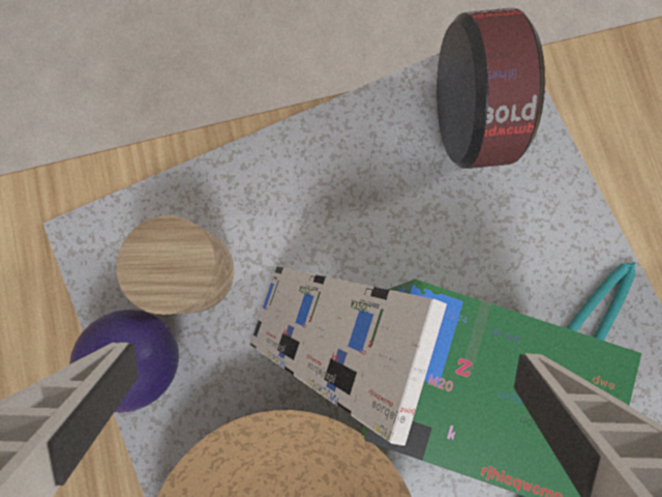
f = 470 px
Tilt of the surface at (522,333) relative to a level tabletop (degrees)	0
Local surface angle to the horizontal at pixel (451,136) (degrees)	90
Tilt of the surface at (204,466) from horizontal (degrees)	47
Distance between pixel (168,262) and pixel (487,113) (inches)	7
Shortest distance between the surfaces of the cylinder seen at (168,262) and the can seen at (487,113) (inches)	6
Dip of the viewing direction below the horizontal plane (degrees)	83
